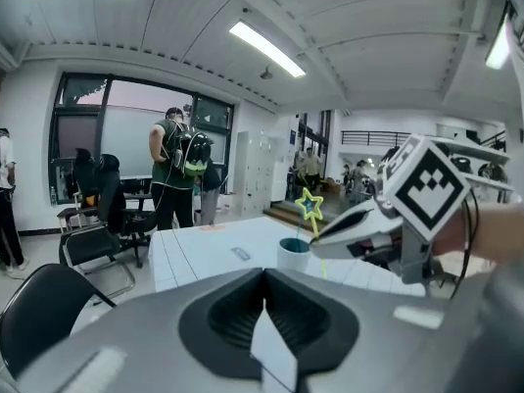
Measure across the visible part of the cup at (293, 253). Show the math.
Real span ≈ 7.2 cm
Edge pixels: (277, 251), (310, 256)
Span in the image = sqrt((310 - 277)^2 + (256 - 251)^2) = 33 px
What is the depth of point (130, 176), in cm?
214.7
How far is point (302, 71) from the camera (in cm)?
165.1
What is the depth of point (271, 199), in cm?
366.6
